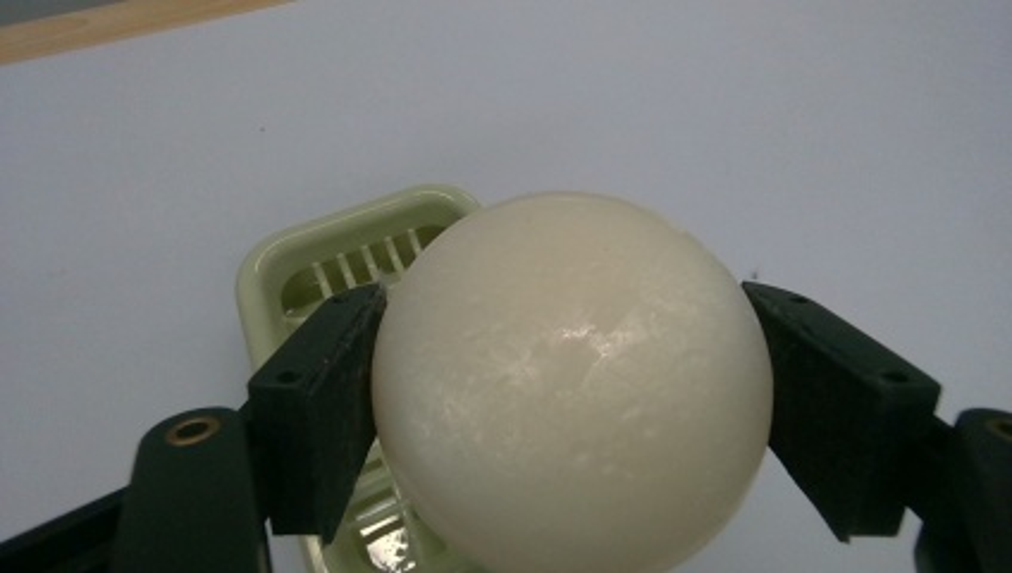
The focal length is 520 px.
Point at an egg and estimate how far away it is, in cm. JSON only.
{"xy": [574, 378], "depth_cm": 7.1}
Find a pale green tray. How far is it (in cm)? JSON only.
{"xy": [349, 249], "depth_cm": 18.0}
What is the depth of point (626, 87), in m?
0.261
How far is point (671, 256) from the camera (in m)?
0.082
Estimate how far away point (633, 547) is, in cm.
6.8
